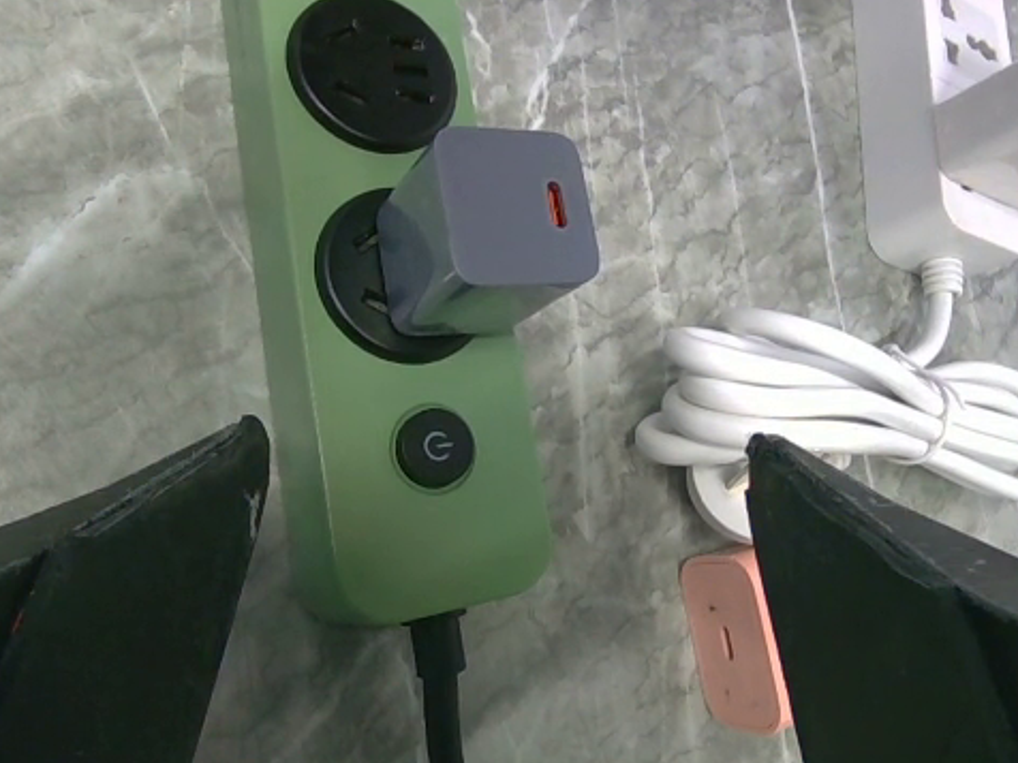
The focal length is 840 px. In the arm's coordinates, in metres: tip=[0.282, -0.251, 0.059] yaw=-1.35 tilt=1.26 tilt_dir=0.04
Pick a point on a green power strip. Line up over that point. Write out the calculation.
Green power strip: pixel (392, 552)
Going straight down, the gripper lands at: (466, 464)
Offset right in the image ≈ -0.012 m
Offset up in the image ≈ -0.018 m
Image right, in the arm's axes = (cos(yaw), sin(yaw)) = (cos(-1.35), sin(-1.35)) = (0.219, -0.976)
Image up, in the arm's axes = (-sin(yaw), cos(yaw)) = (0.976, 0.219)
Move = offset right × image right + offset up × image up = -0.012 × (0.219, -0.976) + (-0.018) × (0.976, 0.219) = (-0.020, 0.008) m
Goal = tip + move = (0.282, -0.251) + (-0.020, 0.008) = (0.262, -0.243) m
Length of the move = √((-0.020)² + 0.008²) = 0.022 m
Lined up already (within 0.02 m)? 0.022 ≥ 0.02, so no
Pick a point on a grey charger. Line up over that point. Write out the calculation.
Grey charger: pixel (486, 227)
Going straight down, the gripper lands at: (466, 464)
Offset right in the image ≈ -0.015 m (measured in the arm's xy plane; from this camera angle, the point appears right of the landing spot)
Offset up in the image ≈ 0.031 m
Image right, in the arm's axes = (cos(yaw), sin(yaw)) = (cos(-1.35), sin(-1.35)) = (0.219, -0.976)
Image up, in the arm's axes = (-sin(yaw), cos(yaw)) = (0.976, 0.219)
Move = offset right × image right + offset up × image up = -0.015 × (0.219, -0.976) + 0.031 × (0.976, 0.219) = (0.027, 0.021) m
Goal = tip + move = (0.282, -0.251) + (0.027, 0.021) = (0.309, -0.230) m
Length of the move = √(0.027² + 0.021²) = 0.034 m
Lined up already (within 0.02 m)? 0.034 ≥ 0.02, so no
